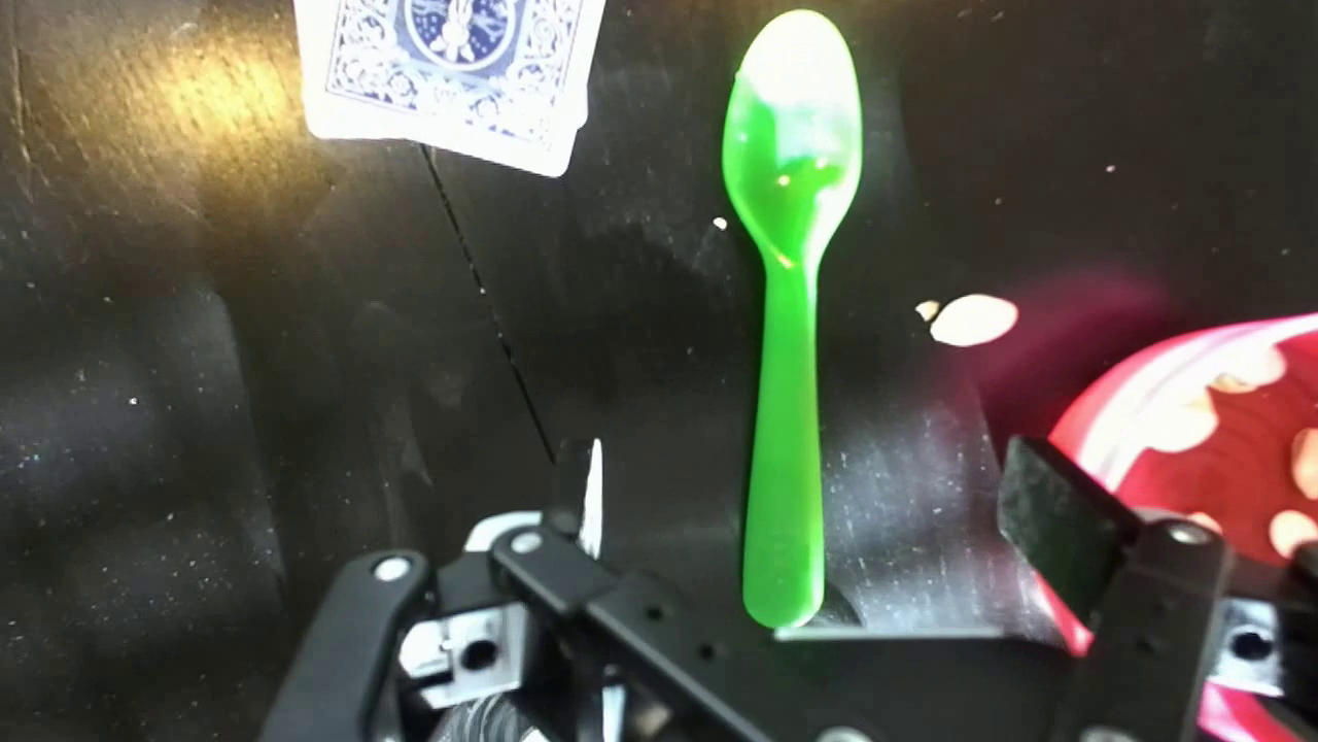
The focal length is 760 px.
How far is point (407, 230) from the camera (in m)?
0.190
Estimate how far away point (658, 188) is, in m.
0.190
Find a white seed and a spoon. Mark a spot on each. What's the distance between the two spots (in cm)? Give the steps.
White seed: at (974, 318), depth ~ 20.1 cm
Spoon: at (790, 308), depth ~ 19.4 cm
Offset across the image ~ 5.0 cm
Depth offset = 20.1 - 19.4 = 0.7 cm
Total distance = sqrt(offset across the image**2 + depth offset**2) = sqrt(5.0**2 + 0.7**2) = 5.0 cm
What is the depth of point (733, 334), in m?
0.199
